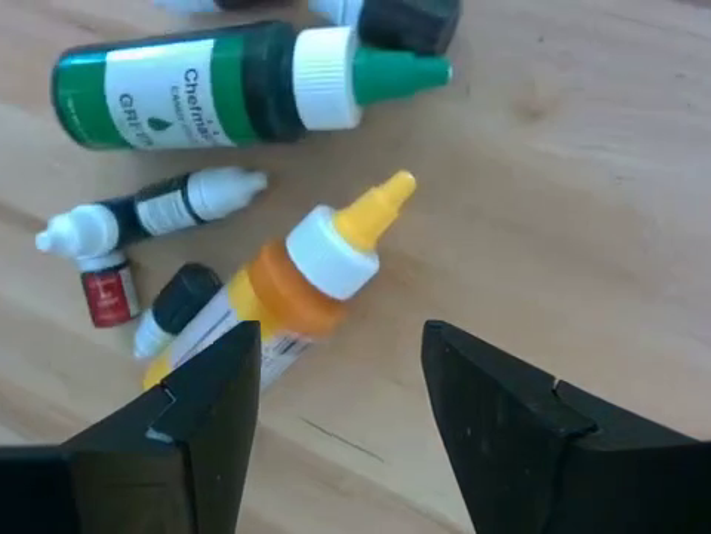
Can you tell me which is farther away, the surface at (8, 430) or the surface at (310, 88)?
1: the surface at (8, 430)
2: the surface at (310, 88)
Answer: 1
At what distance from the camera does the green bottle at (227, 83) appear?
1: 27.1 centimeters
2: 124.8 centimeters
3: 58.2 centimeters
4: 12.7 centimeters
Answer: 4
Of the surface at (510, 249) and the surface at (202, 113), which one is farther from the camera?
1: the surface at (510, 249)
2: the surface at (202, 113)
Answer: 1
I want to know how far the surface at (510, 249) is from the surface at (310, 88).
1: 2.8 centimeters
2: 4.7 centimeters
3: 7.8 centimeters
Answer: 3
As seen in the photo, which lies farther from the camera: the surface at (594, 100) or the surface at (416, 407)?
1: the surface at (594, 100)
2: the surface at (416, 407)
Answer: 2
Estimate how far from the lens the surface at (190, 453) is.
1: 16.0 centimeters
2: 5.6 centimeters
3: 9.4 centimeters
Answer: 2
